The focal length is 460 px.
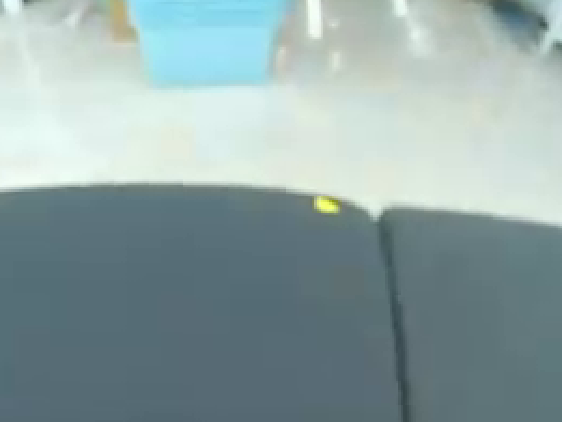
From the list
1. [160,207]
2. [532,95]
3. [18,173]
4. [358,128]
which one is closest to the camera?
[160,207]

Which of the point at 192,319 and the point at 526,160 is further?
the point at 526,160

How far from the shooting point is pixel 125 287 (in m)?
0.290

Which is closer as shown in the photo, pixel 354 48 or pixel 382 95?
pixel 382 95

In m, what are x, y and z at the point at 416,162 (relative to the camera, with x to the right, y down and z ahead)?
(0.478, -0.191, 1.603)

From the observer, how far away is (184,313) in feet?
0.922

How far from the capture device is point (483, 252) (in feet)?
1.097

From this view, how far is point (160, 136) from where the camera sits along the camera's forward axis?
5.082 ft

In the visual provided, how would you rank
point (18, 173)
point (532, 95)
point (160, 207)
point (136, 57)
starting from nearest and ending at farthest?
1. point (160, 207)
2. point (18, 173)
3. point (136, 57)
4. point (532, 95)

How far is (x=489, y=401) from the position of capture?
0.255m

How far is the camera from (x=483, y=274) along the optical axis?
12.63 inches

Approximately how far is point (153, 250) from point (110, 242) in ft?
0.113

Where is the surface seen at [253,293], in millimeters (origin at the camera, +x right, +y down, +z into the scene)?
(-18, 54, 293)

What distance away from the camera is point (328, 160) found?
1545mm

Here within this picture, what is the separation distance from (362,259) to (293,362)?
0.094 meters

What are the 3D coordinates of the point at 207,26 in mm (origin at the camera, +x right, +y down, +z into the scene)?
(-254, -664, 1516)

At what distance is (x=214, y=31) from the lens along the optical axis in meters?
1.532

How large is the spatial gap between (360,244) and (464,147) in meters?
1.558

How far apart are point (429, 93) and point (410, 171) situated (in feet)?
1.903

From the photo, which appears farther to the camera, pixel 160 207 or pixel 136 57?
pixel 136 57

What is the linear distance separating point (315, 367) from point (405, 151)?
1469 mm

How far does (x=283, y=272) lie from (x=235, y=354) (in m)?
0.067

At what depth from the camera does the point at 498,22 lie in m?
2.767
